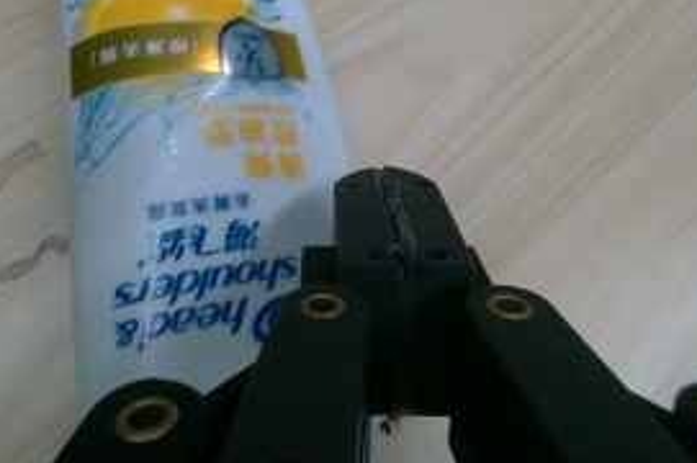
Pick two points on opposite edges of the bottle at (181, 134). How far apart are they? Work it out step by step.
Actual size ≈ 6.0 cm
Edge pixels: (71, 139), (338, 127)
Size in the image = √((338 − 71)² + (139 − 127)²) = 267 px
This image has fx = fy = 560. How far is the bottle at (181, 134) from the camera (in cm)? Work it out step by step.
Depth = focal length × actual size ÷ size in the image = 560 × 6.0 ÷ 267 = 12.6 cm
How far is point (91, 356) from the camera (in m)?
0.11
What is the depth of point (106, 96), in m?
0.12
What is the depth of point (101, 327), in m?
0.11
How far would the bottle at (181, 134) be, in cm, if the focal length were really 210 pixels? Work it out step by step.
Depth = focal length × actual size ÷ size in the image = 210 × 6.0 ÷ 267 = 4.7 cm
